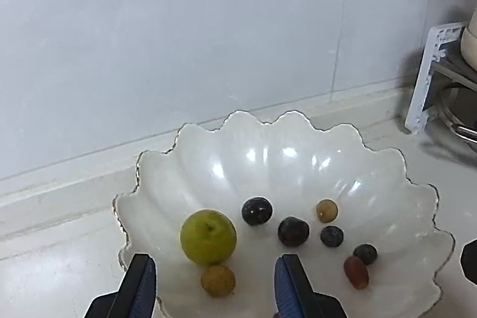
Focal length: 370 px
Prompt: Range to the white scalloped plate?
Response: About 40.6 centimetres.

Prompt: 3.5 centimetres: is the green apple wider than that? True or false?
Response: True.

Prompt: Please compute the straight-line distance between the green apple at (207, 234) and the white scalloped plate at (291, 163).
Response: About 15.0 centimetres.

